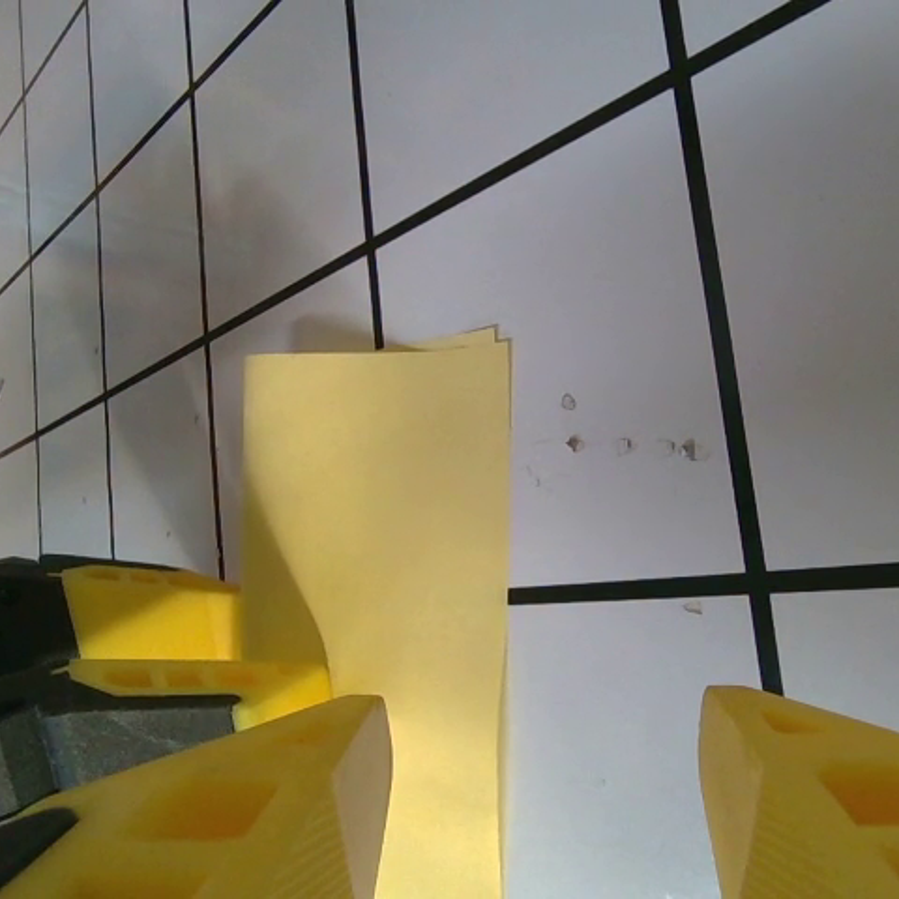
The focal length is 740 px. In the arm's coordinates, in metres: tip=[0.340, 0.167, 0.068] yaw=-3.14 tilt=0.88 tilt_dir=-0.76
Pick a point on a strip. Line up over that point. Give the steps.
Strip: at (377, 527)
Where the gripper would land: (743, 664)
Error right in the image ≈ -0.104 m
Error up in the image ≈ 0.027 m
Image right, in the arm's axes = (cos(yaw), sin(yaw)) = (cos(-3.14), sin(-3.14)) = (-1.000, -0.002)
Image up, in the arm's axes = (-sin(yaw), cos(yaw)) = (0.002, -1.000)
Move = error right × image right + error up × image up = -0.104 × (-1.000, -0.002) + 0.027 × (0.002, -1.000) = (0.104, -0.027) m
New position = tip + move = (0.340, 0.167) + (0.104, -0.027) = (0.444, 0.140) m
Distance to move = √(0.104² + (-0.027)²) = 0.107 m
Lined up already (within 0.02 m)? 0.107 ≥ 0.02, so no
